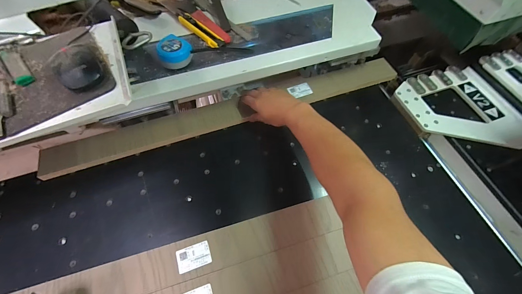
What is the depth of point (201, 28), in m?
0.55
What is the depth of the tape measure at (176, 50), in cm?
50.7
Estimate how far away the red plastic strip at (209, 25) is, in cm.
56.6
